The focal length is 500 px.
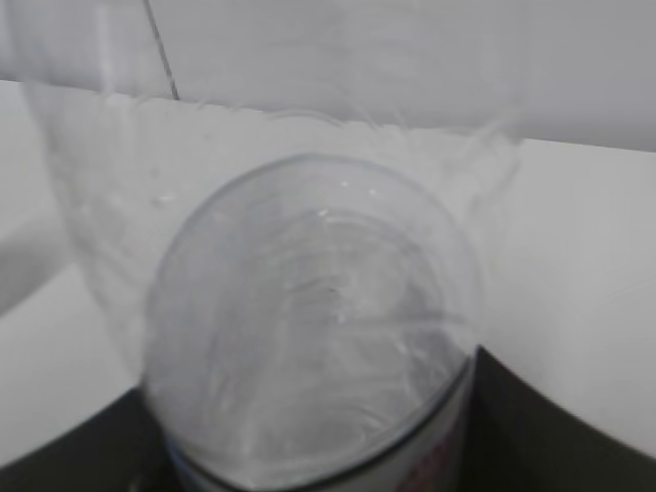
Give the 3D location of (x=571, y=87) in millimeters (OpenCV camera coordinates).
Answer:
(154, -89, 323)

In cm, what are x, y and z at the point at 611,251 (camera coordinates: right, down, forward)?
(13.6, 1.2, 24.5)

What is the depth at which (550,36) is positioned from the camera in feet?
1.02

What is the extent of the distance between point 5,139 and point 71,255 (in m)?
0.24

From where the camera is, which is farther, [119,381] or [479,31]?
[479,31]

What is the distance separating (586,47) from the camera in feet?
1.00

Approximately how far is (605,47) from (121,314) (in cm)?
31.4

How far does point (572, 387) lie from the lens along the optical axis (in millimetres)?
193

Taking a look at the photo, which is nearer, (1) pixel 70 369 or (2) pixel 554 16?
(1) pixel 70 369

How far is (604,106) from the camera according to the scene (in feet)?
1.05

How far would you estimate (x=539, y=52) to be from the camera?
0.32m

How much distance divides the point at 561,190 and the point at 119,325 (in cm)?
25.2

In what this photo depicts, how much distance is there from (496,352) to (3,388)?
225 mm

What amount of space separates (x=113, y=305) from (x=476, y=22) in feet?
0.91

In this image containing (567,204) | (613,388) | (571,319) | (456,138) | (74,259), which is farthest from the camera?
(456,138)

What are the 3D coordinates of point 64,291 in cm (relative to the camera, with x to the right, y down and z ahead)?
(-15.1, 3.6, 28.8)

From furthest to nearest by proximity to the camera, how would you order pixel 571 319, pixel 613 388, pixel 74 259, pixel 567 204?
pixel 74 259
pixel 567 204
pixel 571 319
pixel 613 388

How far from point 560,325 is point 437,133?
0.18 meters

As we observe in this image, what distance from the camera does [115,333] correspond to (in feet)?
0.84

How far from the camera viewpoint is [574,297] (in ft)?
0.74

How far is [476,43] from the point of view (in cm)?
33.1

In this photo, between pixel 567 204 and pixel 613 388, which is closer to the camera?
pixel 613 388

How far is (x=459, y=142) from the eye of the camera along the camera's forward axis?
351 mm
